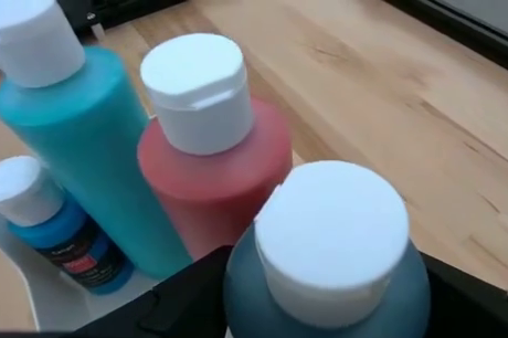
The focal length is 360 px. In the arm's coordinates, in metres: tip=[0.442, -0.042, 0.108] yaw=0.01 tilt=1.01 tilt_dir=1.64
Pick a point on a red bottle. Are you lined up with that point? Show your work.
Red bottle: pixel (212, 156)
Where the gripper would land if lowered straight down: (317, 261)
Gap right in the image ≈ -0.029 m
Gap up in the image ≈ 0.021 m
Image right, in the arm's axes = (cos(yaw), sin(yaw)) = (cos(0.01), sin(0.01)) = (1.000, 0.010)
Image up, in the arm's axes = (-sin(yaw), cos(yaw)) = (-0.010, 1.000)
Move = gap right × image right + gap up × image up = -0.029 × (1.000, 0.010) + 0.021 × (-0.010, 1.000) = (-0.029, 0.021) m
New position = tip + move = (0.442, -0.042) + (-0.029, 0.021) = (0.413, -0.021) m
Distance to move = √((-0.029)² + 0.021²) = 0.036 m
Lined up (within 0.02 m)? 0.036 ≥ 0.02, so no
